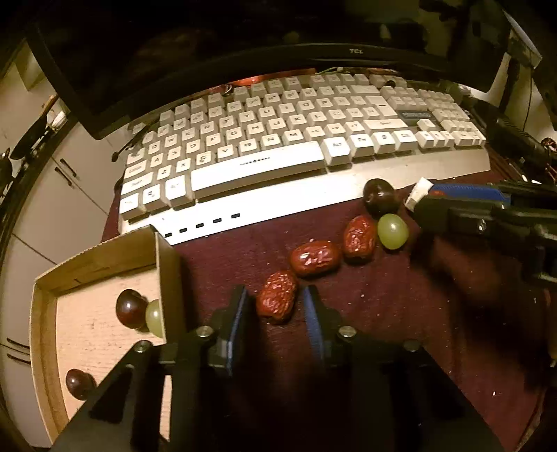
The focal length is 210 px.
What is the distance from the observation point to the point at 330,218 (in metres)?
0.150

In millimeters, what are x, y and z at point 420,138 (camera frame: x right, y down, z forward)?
(141, -95, 159)

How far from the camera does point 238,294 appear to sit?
10.8cm

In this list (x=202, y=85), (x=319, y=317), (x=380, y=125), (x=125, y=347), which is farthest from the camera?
(x=202, y=85)

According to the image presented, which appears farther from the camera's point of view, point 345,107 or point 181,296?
point 345,107

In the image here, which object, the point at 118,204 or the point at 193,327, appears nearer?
the point at 193,327

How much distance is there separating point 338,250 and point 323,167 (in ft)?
0.231

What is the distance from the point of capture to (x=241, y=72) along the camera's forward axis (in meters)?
0.191

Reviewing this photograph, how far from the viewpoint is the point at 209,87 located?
198 millimetres

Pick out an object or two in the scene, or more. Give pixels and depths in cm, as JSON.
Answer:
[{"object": "green grape", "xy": [155, 316], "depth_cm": 10.9}, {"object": "cardboard box", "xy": [167, 264], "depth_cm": 11.9}, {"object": "dark round fruit", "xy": [379, 201], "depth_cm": 13.6}, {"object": "white keyboard", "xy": [278, 138], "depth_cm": 16.1}]

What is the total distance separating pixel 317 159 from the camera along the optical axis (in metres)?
0.151

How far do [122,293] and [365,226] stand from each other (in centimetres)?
16.7

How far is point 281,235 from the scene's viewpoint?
0.488 ft

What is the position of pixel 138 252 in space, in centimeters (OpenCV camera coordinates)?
(-9.7, 1.2, 12.9)

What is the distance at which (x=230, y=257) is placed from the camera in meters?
0.145

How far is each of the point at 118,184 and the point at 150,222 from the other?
4.08 inches

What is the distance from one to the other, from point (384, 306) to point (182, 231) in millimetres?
154

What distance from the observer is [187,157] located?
16.8 cm
